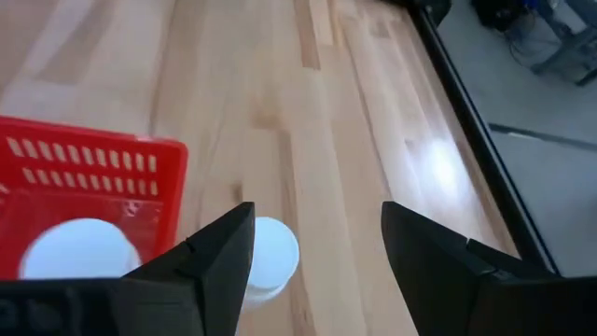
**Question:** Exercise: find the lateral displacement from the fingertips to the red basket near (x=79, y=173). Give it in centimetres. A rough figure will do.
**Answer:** 15 centimetres left

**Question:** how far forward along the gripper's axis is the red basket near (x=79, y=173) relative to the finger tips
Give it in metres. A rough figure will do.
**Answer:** 0.08 metres

